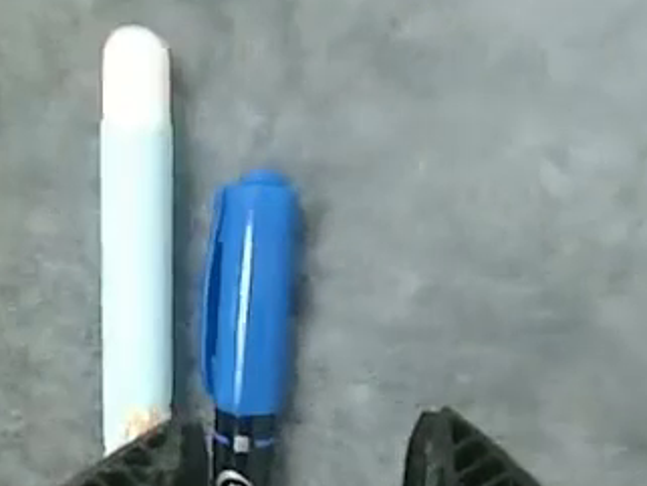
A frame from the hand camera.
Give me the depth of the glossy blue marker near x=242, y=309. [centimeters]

The estimated depth of the glossy blue marker near x=242, y=309 from the camera is 15.2 cm.

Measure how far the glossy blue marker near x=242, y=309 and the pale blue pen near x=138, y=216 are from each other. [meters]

The pale blue pen near x=138, y=216 lies at a distance from the glossy blue marker near x=242, y=309 of about 0.023 m.

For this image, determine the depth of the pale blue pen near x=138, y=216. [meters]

Looking through the camera, the pale blue pen near x=138, y=216 is about 0.152 m away.

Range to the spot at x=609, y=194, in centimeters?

Looking through the camera, the spot at x=609, y=194 is about 16.0 cm away.

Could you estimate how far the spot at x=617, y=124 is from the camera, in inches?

Measured from the camera, the spot at x=617, y=124 is 6.3 in away.

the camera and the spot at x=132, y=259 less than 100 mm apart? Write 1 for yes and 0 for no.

0

